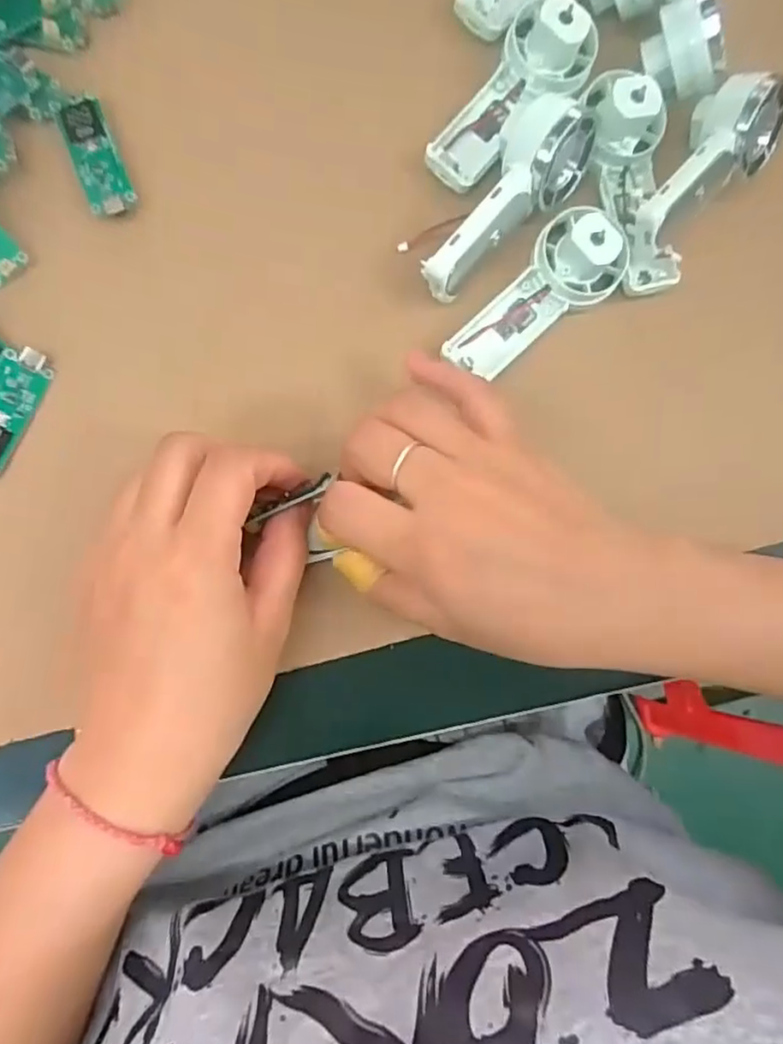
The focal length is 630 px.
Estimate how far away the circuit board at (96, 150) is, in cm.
25.3
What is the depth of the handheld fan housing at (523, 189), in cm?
26.1
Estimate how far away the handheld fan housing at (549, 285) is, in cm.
26.9
